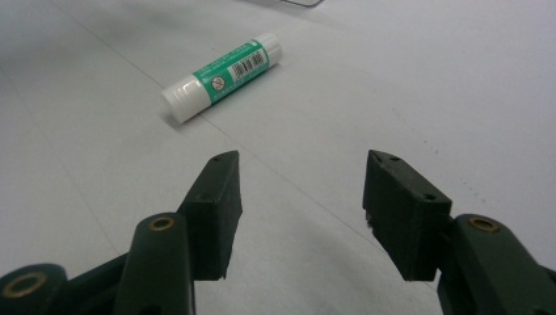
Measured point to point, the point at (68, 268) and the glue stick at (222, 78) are 5.7 inches apart.
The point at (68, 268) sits 5.9 inches from the camera.
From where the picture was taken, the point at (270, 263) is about 5.4 inches away.
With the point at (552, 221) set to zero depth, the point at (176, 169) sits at 1.8 inches.
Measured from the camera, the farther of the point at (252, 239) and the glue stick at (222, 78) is the glue stick at (222, 78).
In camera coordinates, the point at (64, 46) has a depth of 12.0 inches.
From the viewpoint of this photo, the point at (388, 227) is 3.3 inches away.
